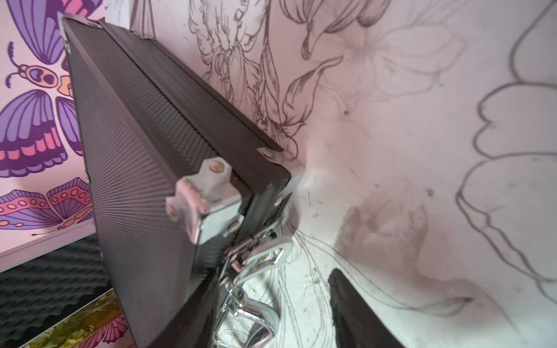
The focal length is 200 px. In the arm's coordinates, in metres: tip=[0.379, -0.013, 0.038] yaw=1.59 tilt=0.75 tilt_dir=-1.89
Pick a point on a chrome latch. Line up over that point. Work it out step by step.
Chrome latch: pixel (262, 253)
Going straight down, the gripper lands at: (307, 252)
Gap right in the image ≈ -0.012 m
Gap up in the image ≈ 0.008 m
Image right, in the arm's axes = (cos(yaw), sin(yaw)) = (cos(1.59), sin(1.59)) = (-0.019, 1.000)
Image up, in the arm's axes = (-sin(yaw), cos(yaw)) = (-1.000, -0.019)
Move = gap right × image right + gap up × image up = -0.012 × (-0.019, 1.000) + 0.008 × (-1.000, -0.019) = (-0.008, -0.012) m
Target = tip + move = (0.379, -0.013) + (-0.008, -0.012) = (0.371, -0.025) m
Distance to move = √((-0.008)² + (-0.012)²) = 0.014 m
Lined up before the move (within 0.02 m)? 0.014 < 0.02, so yes
